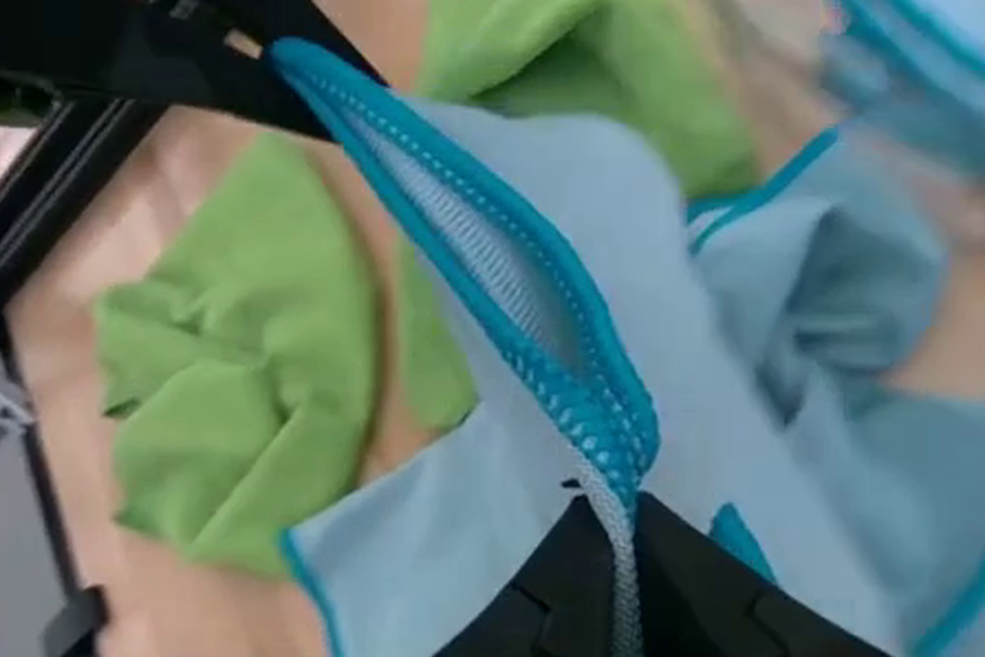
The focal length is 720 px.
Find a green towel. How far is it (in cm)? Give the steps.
Position in the image: (236, 338)
Edge pixels: (225, 178), (255, 569)
Size in pixels = sqrt((255 - 225)^2 + (569 - 178)^2) = 392 px
Physical size: about 20.0 cm
Depth = focal length * physical size / size in pixels = 720 * 20.0 / 392 = 36.7 cm
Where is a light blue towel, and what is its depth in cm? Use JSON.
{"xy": [741, 311], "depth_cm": 25.5}
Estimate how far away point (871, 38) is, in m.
0.25
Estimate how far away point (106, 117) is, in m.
0.44
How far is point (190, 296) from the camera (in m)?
0.35
